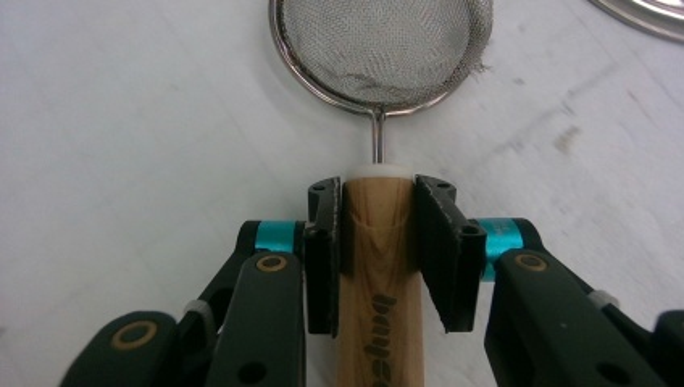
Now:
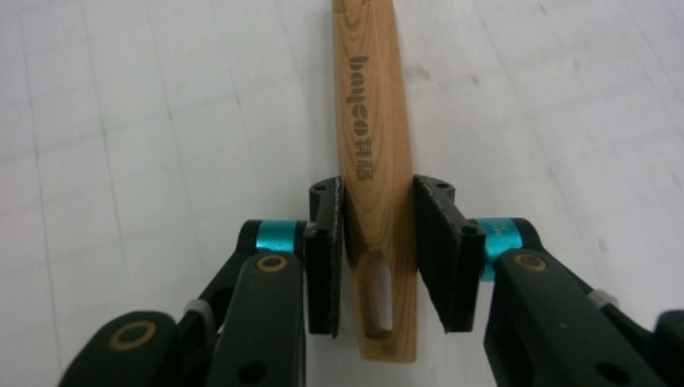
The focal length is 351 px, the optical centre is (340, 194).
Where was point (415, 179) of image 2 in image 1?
on the gripper
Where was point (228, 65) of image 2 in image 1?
out of view
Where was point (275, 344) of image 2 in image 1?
on the gripper
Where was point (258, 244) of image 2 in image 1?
on the gripper
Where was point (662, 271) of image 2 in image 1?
out of view
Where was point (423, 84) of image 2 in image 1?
out of view
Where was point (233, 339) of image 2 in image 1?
on the gripper
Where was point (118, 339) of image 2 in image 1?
on the gripper
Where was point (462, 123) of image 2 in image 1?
out of view
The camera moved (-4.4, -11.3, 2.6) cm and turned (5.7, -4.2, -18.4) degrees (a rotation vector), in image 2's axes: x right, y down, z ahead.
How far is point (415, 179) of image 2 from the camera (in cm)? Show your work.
Match in image 1: it moves with the camera, so can't triangulate
Depth ≈ 9.4 cm
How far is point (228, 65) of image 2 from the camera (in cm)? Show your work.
Match in image 1: out of view, so can't triangulate
Depth ≈ 12.7 cm
